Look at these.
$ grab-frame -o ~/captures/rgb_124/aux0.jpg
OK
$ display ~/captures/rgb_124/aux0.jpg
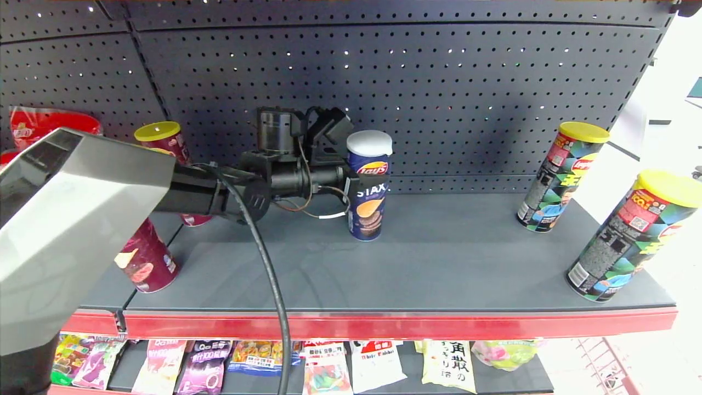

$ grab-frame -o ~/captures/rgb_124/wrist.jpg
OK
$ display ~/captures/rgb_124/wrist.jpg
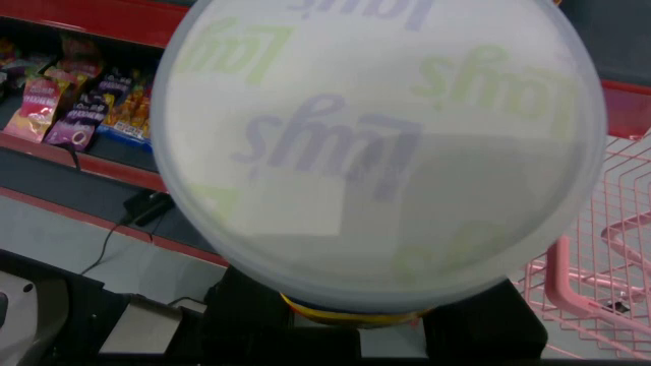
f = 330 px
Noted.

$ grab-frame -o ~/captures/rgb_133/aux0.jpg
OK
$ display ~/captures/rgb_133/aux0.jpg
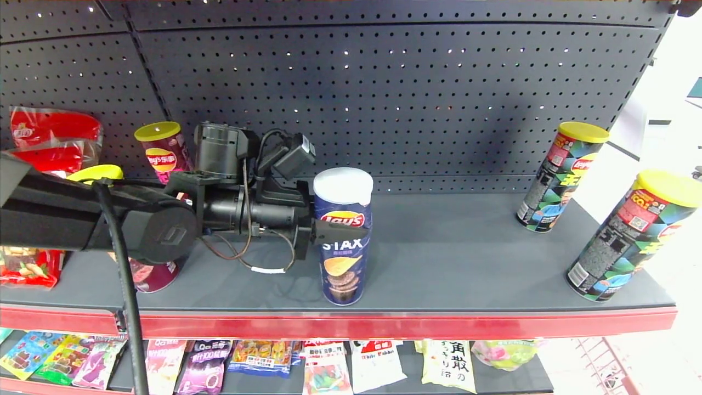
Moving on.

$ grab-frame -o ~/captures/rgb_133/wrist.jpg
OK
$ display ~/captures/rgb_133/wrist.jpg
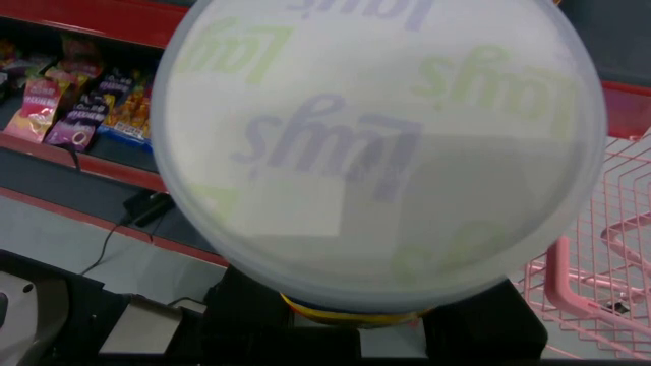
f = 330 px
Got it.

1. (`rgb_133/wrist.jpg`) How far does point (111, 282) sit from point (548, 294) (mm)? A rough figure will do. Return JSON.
{"estimate_mm": 1254}
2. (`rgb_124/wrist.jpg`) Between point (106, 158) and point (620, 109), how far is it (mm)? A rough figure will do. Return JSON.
{"estimate_mm": 861}
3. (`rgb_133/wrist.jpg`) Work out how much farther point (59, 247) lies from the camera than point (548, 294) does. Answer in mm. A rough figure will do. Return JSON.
{"estimate_mm": 815}
